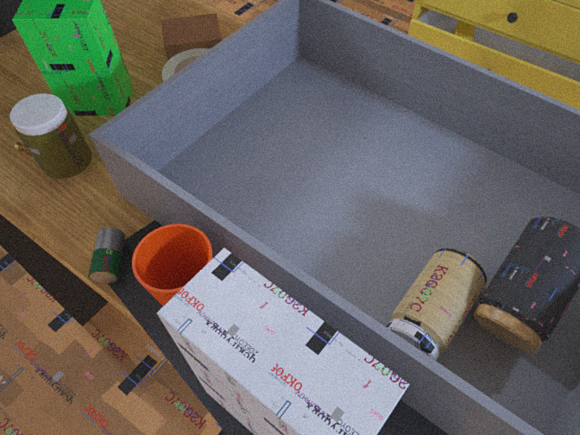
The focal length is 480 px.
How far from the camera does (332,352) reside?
1.062 ft

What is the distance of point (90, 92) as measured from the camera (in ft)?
2.382

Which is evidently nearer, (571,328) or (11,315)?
(571,328)

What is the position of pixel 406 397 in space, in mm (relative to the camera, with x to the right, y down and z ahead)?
(121, 187, 493)

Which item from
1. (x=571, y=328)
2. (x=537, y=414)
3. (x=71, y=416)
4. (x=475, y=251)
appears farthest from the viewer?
(x=71, y=416)

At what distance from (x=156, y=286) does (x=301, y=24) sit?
49.0 centimetres

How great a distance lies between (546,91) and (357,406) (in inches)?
51.42

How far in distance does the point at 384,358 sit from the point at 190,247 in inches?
9.48

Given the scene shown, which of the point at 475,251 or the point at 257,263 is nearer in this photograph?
the point at 257,263

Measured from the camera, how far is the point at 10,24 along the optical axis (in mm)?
884

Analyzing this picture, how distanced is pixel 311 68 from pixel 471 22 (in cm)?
83.2

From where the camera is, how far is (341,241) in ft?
2.036

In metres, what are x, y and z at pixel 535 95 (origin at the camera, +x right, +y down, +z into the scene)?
(0.315, -0.156, 0.600)

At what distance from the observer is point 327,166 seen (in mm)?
693

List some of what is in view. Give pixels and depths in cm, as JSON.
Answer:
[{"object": "box", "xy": [76, 54], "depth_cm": 67.1}, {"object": "jar", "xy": [51, 135], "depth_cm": 62.6}]

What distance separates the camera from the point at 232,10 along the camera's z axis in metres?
2.446

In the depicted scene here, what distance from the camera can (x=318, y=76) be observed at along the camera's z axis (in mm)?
805

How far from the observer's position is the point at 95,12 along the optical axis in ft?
2.140
